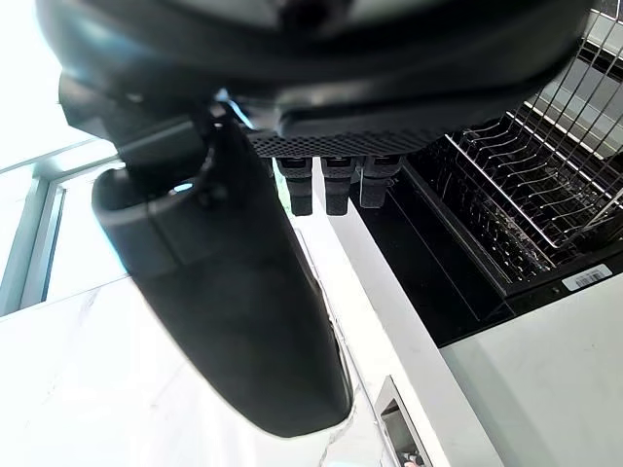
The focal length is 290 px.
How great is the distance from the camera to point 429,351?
0.27 meters

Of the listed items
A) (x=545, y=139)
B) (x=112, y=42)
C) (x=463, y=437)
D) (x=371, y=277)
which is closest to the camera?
(x=112, y=42)

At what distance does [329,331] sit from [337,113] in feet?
0.16

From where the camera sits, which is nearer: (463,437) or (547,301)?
(463,437)

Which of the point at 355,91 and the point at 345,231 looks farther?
the point at 345,231

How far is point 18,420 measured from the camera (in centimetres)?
57.9

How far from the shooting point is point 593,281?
324 mm

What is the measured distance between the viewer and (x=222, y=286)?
0.05 m

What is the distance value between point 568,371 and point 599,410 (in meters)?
0.04

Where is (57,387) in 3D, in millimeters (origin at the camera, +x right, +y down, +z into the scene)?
(-544, 312, 608)

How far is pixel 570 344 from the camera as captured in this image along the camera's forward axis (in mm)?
289

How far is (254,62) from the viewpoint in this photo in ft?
0.13

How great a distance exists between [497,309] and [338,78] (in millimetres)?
354

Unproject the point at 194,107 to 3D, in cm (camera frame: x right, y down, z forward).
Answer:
(-1.9, -2.1, 4.6)

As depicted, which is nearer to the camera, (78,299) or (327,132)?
(327,132)

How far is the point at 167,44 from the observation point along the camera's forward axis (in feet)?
0.12

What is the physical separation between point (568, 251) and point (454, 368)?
0.704ft

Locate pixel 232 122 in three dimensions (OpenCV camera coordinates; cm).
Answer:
(-1.5, -2.0, 5.1)

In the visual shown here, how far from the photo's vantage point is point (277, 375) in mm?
61

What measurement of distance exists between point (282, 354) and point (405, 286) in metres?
0.30

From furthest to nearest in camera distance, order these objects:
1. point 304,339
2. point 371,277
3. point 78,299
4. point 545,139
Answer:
point 78,299, point 545,139, point 371,277, point 304,339

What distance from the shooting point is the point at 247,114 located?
5.1cm

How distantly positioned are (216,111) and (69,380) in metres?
0.82
